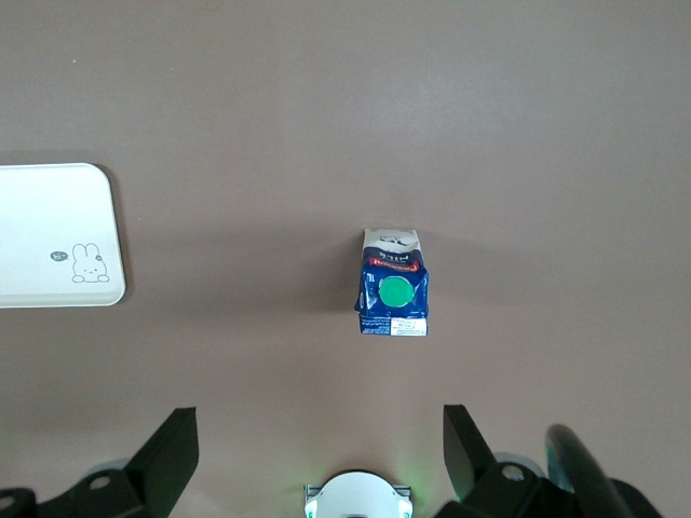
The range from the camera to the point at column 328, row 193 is 61.0cm.
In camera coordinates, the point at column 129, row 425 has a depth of 71.5cm.
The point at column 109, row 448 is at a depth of 72.8cm.
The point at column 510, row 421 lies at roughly 68.5cm from the camera.
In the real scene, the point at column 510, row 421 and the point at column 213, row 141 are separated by 64.1cm, point to point.
